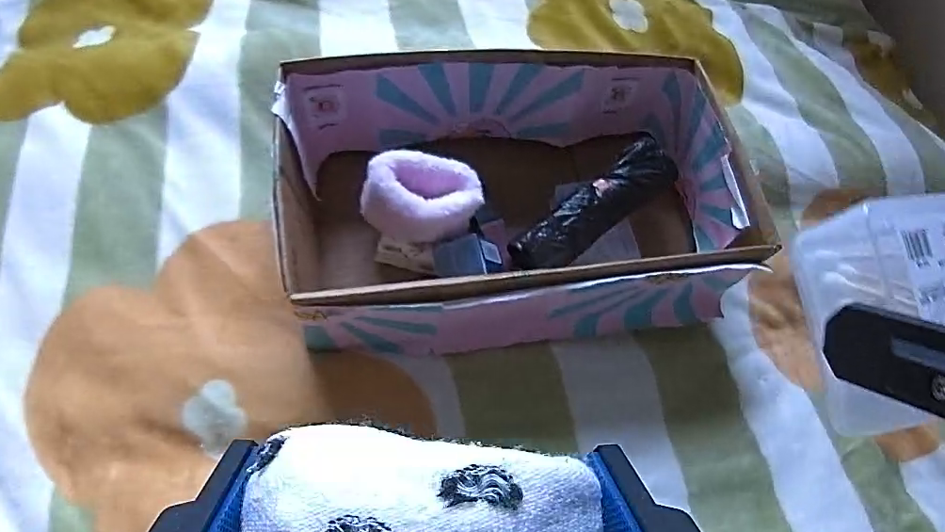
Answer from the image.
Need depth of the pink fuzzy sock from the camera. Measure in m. 0.355
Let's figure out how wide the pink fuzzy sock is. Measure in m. 0.072
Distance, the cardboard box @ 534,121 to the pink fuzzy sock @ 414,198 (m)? 0.140
